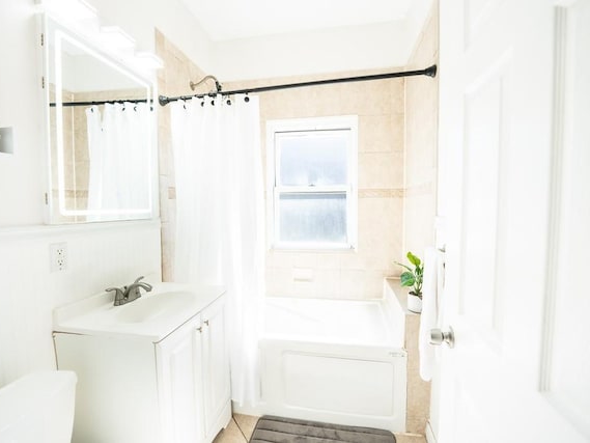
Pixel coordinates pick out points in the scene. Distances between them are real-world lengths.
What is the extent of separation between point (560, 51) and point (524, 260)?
35 cm

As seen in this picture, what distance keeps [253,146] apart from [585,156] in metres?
1.59

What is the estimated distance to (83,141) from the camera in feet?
4.37

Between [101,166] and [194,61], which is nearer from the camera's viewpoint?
[101,166]

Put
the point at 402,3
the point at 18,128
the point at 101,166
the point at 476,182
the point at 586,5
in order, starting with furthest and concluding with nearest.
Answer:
the point at 402,3
the point at 101,166
the point at 18,128
the point at 476,182
the point at 586,5

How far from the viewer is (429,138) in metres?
1.79

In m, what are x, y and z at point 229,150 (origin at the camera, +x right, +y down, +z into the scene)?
(-0.42, -0.46, 1.76)

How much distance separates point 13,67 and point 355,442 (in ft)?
7.97

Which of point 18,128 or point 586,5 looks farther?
point 18,128

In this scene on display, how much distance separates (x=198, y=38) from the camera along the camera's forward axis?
2.34 m

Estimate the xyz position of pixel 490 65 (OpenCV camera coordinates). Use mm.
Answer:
(444, -352, 600)

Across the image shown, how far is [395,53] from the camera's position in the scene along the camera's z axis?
237 cm

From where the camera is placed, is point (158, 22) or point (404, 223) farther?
point (404, 223)

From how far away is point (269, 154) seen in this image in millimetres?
2667

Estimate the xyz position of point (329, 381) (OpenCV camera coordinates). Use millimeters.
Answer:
(221, 1023, 1718)

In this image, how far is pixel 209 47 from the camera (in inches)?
99.9

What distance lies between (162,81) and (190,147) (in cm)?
53

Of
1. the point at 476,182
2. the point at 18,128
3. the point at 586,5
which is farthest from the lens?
the point at 18,128

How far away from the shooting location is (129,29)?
1.62 metres

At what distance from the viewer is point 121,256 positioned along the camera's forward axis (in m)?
1.54

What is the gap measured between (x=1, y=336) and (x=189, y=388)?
73 cm

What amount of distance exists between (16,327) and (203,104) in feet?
4.84

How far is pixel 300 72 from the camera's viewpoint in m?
2.53
